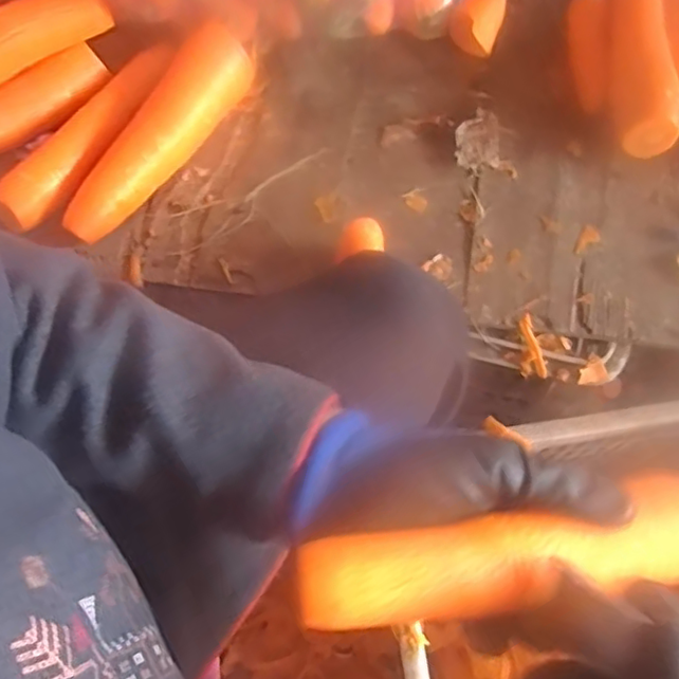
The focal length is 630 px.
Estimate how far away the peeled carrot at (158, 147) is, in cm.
54.3
